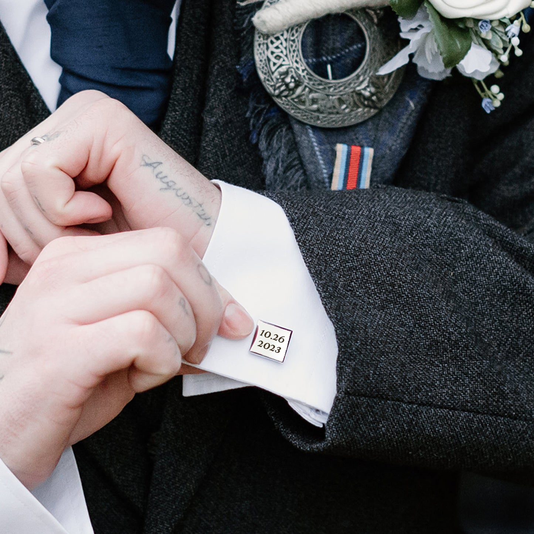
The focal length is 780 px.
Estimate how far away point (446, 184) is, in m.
0.451
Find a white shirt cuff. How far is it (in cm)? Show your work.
Location: (273, 300)
Edge pixels: (237, 187), (308, 419)
Size in pixels = √((308 − 237)² + (419 − 187)²) = 243 px
True size ≈ 11.3 cm
Distance = focal length × true size ÷ size in pixels = 780 × 11.3 ÷ 243 = 36.3 cm
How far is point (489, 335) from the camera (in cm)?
35.5
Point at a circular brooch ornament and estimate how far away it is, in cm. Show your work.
Location: (322, 91)
Edge pixels: (257, 71), (401, 78)
Size in pixels = √((401 − 257)² + (78 − 71)²) = 144 px
True size ≈ 7.6 cm
Distance = focal length × true size ÷ size in pixels = 780 × 7.6 ÷ 144 = 41.2 cm
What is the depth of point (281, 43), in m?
0.401
